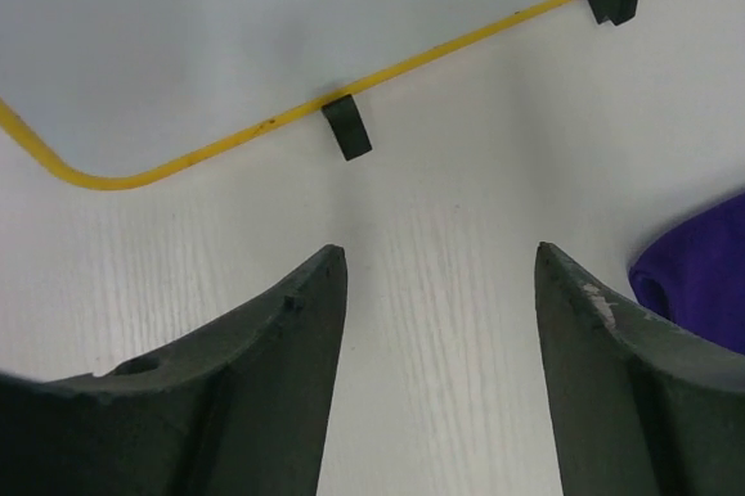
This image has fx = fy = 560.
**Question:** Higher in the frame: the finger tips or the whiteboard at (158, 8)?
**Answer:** In the frame, the whiteboard at (158, 8) appears higher than the finger tips.

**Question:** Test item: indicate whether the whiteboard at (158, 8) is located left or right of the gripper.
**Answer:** I'm going with left.

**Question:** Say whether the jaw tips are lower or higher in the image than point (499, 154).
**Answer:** In the image, the jaw tips appear lower than point (499, 154).

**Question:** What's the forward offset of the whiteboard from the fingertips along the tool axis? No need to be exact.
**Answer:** 0.07 meters or so.

